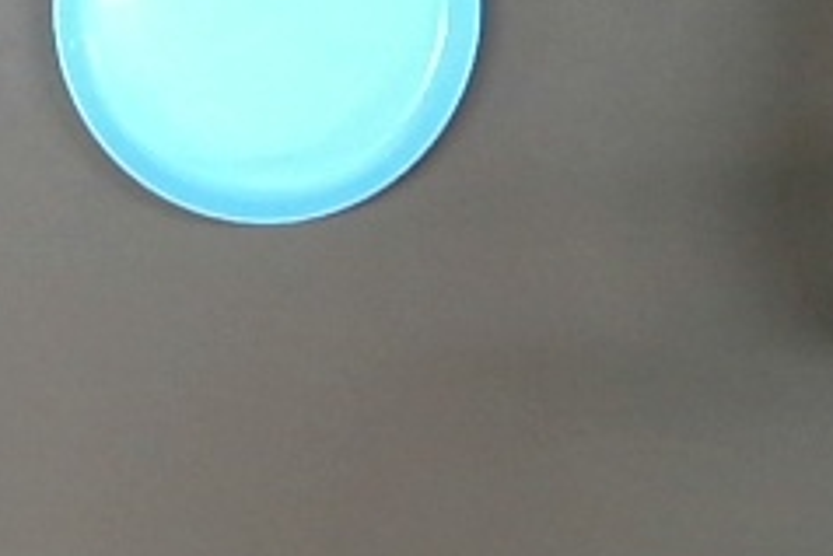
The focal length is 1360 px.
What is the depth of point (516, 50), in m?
0.605
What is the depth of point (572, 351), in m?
0.629
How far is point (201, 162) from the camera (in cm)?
61.4
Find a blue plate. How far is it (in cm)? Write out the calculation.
Position in the image: (264, 12)
Endpoints: (54, 6), (477, 6)
Span in the image = 477 - 54 = 423 px
True span ~ 18.5 cm
Depth = focal length * true span / span in the image = 1360 * 18.5 / 423 = 59.5 cm
